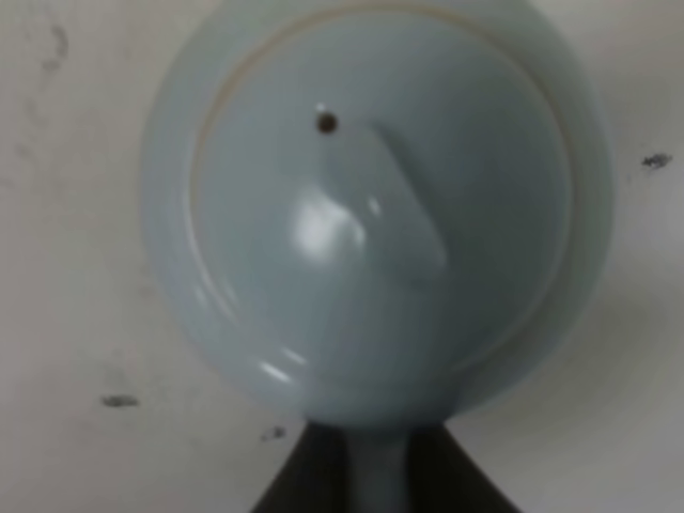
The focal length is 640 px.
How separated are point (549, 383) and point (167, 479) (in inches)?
6.71

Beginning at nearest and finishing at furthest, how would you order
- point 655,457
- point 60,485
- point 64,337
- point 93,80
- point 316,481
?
point 316,481, point 93,80, point 64,337, point 60,485, point 655,457

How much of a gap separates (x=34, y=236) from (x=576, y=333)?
204 mm

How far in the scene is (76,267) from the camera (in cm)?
21.5

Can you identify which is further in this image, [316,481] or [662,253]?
[662,253]

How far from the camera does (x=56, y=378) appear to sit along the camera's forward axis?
0.24 metres

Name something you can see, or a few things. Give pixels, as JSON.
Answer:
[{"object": "knobbed lid", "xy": [379, 204]}]

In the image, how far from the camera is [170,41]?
18.1cm

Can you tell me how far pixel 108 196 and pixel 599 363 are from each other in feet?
0.69

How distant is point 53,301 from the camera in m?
0.22

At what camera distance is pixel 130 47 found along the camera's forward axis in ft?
0.59

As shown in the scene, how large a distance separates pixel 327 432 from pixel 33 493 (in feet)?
0.72

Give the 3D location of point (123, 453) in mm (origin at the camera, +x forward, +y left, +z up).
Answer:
(268, 90, -79)

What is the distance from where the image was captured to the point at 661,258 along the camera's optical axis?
0.822 feet

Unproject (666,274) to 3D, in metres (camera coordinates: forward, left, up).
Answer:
(0.256, -0.128, -0.005)

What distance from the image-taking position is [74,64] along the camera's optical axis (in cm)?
18.0

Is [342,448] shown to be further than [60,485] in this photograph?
No

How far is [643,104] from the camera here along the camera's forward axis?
0.21 metres
